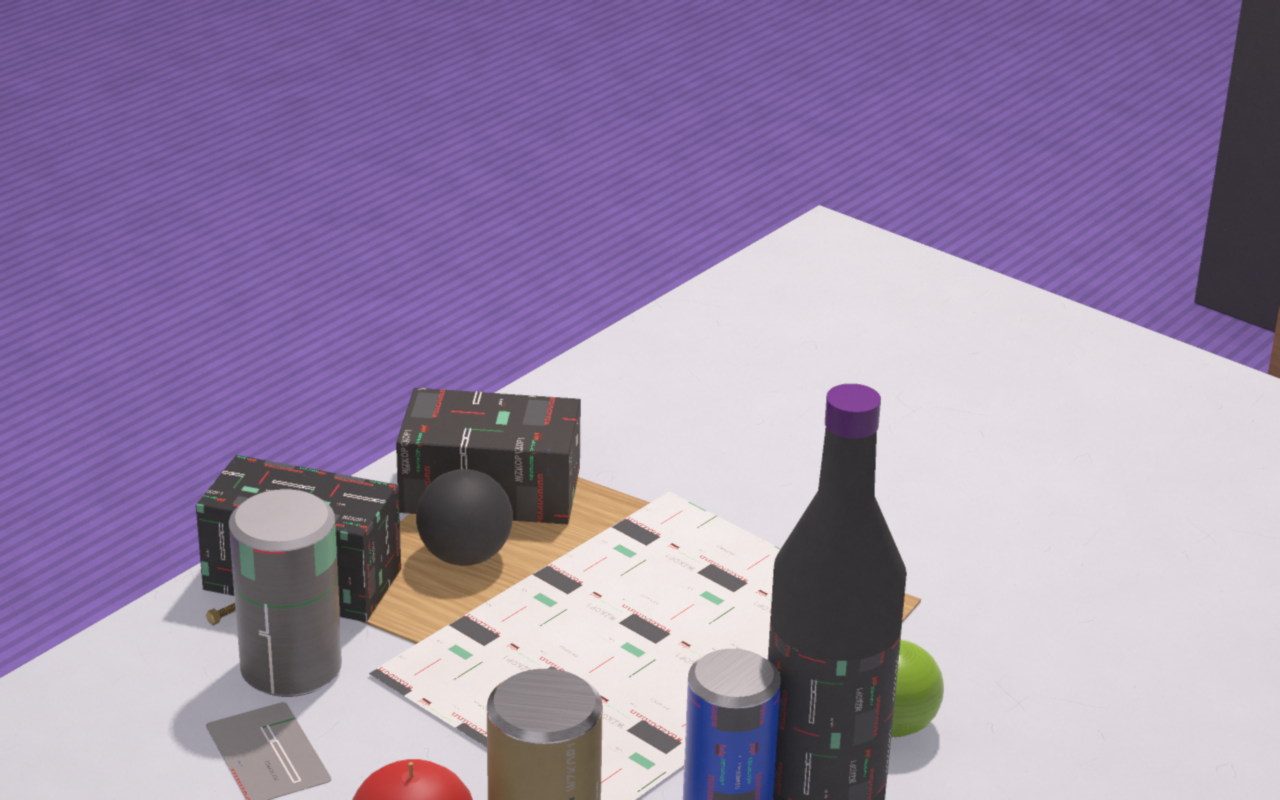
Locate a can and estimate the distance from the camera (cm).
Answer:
(286, 592), 155.8 cm

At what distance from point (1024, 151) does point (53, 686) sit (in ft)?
8.608

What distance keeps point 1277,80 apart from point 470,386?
1.151m

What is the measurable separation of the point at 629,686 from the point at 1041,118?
262.6 cm

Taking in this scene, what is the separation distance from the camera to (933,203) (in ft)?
12.484

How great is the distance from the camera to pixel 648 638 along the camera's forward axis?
5.456 feet

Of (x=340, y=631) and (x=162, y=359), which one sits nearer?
(x=340, y=631)

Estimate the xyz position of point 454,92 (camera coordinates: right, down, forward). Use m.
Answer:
(-0.306, -0.507, 4.111)

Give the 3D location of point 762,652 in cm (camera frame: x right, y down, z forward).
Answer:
(8.1, 16.7, 165.3)

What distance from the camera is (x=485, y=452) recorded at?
5.738 feet

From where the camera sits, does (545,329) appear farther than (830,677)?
Yes

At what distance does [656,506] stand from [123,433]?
1.554 metres

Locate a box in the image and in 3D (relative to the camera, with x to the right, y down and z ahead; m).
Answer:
(493,447), at (-0.103, 0.033, 1.748)

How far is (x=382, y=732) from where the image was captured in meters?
1.577

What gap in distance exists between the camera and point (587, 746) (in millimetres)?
1404

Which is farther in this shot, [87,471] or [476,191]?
[476,191]

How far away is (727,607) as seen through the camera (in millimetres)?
1695

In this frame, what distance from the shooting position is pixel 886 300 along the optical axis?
2072 mm

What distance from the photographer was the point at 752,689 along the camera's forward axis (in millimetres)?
1407
